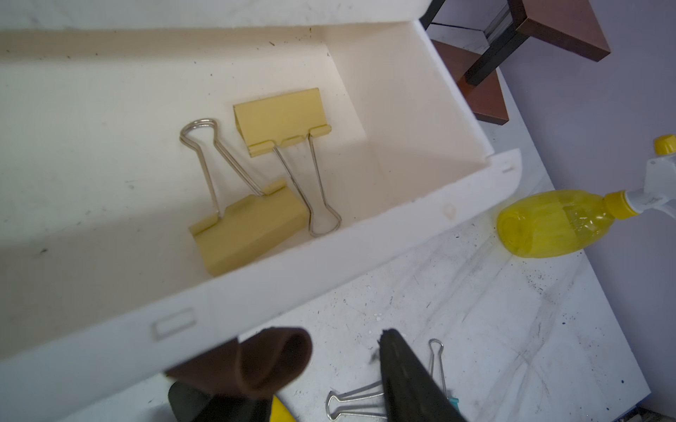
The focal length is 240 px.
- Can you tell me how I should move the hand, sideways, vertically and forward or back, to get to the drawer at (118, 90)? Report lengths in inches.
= left: 4 / up: 3 / forward: 3
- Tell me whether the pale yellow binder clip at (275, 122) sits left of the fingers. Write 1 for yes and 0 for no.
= 1
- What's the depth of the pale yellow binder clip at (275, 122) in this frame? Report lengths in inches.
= 5
